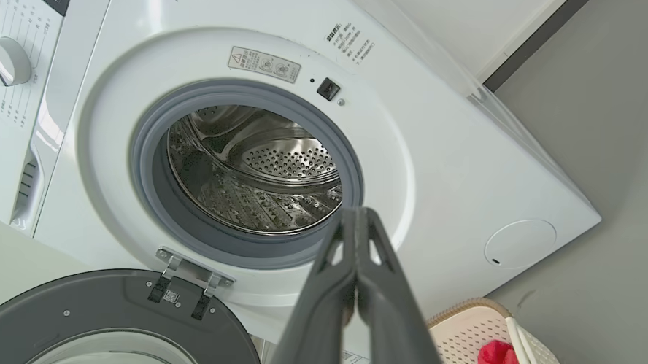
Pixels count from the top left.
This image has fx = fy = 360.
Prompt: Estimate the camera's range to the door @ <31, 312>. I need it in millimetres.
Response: About 516 millimeters.

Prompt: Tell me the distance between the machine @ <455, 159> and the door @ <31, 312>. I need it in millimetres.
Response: About 632 millimeters.

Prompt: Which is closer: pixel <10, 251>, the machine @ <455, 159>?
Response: The machine @ <455, 159>.

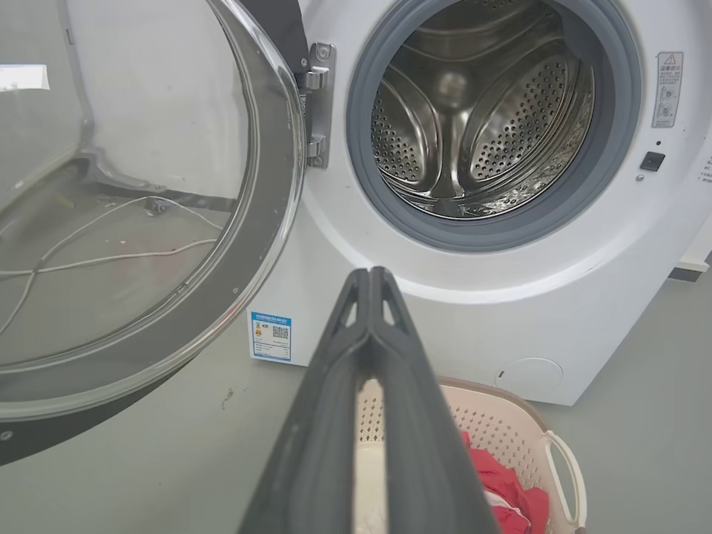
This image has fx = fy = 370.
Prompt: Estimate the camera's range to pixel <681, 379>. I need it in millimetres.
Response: About 777 millimeters.

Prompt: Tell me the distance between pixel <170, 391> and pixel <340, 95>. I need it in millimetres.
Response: About 565 millimeters.

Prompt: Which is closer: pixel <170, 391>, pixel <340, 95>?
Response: Pixel <340, 95>.

